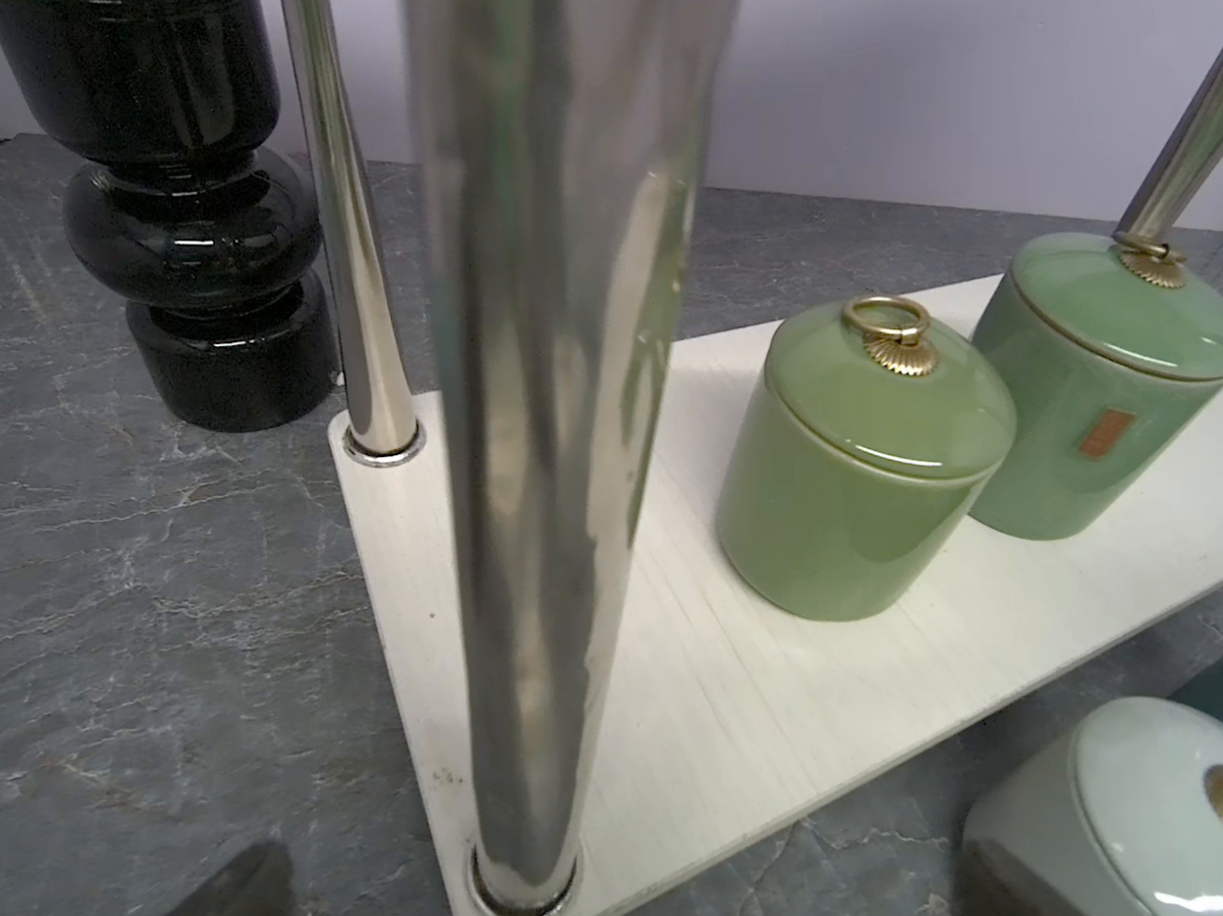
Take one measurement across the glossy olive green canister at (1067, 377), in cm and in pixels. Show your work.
Real size ≈ 7.7 cm
Edges: (989, 302), (1153, 459)
Size in the image = sqrt((1153 - 989)^2 + (459 - 302)^2) = 227 px
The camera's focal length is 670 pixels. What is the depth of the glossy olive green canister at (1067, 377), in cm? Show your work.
Depth = focal length * real size / size in the image = 670 * 7.7 / 227 = 22.7 cm
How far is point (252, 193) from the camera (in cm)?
28.9
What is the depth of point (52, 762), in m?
0.236
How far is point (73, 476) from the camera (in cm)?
31.5
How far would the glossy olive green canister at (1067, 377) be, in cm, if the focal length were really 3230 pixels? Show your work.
Depth = focal length * real size / size in the image = 3230 * 7.7 / 227 = 109.6 cm
